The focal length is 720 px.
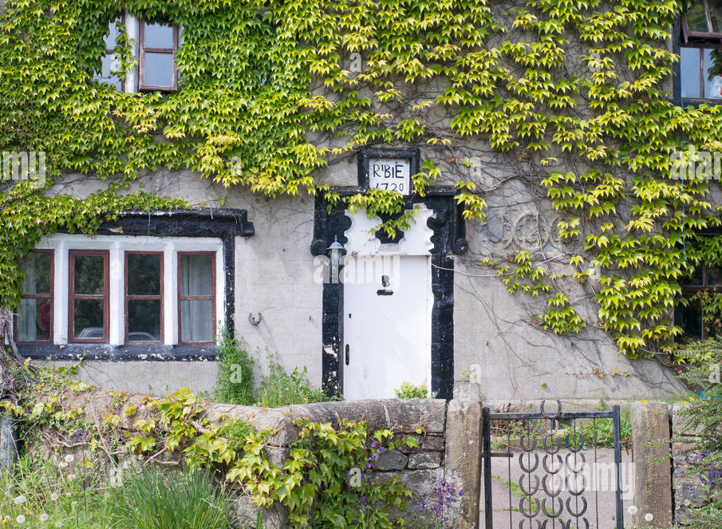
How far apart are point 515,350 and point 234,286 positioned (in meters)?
3.78

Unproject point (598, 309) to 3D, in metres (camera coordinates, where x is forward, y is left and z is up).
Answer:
(9.65, -3.20, -0.62)

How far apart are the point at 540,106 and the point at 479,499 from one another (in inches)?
252

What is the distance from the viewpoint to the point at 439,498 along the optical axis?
4779 millimetres

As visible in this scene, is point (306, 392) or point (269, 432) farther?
point (306, 392)

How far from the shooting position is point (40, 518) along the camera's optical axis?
4036 mm

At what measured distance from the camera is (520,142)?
9.81m

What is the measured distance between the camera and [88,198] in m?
8.84

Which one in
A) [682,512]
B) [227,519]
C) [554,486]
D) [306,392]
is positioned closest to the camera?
[227,519]

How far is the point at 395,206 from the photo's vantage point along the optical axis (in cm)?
935

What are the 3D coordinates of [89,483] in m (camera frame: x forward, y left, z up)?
(4.87, 1.88, -1.52)

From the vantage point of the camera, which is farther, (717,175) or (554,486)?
(717,175)

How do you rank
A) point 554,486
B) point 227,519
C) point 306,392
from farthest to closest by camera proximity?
point 306,392 → point 554,486 → point 227,519

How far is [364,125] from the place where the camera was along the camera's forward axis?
945 cm

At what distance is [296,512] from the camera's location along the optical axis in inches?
165

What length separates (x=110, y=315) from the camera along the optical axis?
354 inches

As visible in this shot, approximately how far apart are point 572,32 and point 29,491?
8.74 metres

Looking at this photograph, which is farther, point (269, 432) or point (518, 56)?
point (518, 56)

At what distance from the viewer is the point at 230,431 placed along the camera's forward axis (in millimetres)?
4274

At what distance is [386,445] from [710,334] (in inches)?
272

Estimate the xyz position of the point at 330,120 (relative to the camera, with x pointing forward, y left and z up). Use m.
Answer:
(9.35, 0.39, 1.84)

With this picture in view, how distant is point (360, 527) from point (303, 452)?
70 centimetres

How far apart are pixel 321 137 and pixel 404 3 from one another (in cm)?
209
